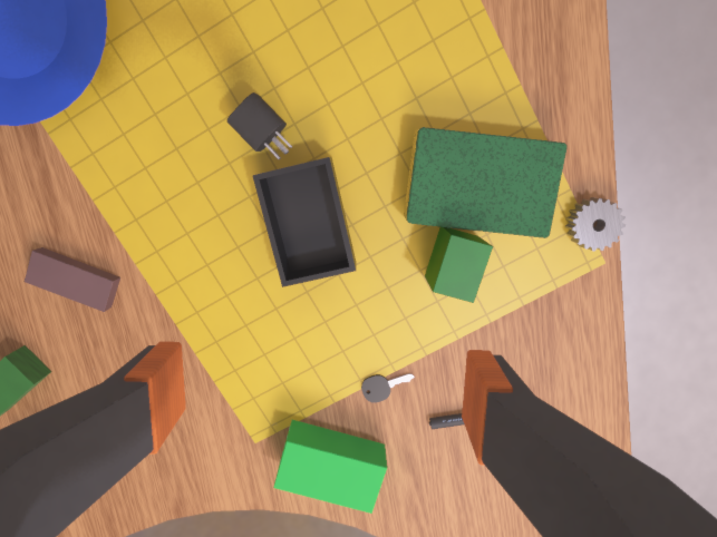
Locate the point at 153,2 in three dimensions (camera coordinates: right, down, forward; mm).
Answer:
(-161, -208, 409)

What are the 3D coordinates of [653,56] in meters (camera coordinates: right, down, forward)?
(0.562, -0.405, 1.021)

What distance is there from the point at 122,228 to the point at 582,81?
0.399 metres

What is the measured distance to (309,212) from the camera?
1.449 ft

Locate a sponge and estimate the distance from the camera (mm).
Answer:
[484, 182], 409 mm

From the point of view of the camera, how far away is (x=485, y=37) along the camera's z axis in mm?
416

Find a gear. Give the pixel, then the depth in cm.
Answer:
(602, 227), 43.6 cm

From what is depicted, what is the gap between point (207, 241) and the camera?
1.476ft

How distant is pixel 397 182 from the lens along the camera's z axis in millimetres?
440

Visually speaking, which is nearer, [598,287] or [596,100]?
[596,100]

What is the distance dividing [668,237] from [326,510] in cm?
93.9

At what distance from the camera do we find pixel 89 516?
1.672 ft

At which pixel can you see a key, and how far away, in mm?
[381,387], 476 mm

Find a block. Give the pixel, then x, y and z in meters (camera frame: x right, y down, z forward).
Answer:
(457, 264), at (0.075, -0.003, 0.401)

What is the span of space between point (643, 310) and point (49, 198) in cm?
111.9

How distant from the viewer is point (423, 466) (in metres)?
0.498

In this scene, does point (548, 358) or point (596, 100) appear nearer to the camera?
point (596, 100)

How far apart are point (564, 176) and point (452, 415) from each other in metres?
0.230

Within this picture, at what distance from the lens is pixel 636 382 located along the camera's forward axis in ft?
3.827

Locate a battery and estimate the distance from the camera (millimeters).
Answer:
[446, 421], 477 millimeters

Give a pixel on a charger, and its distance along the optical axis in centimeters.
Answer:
(258,124), 39.4 centimeters

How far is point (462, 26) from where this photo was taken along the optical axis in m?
0.414
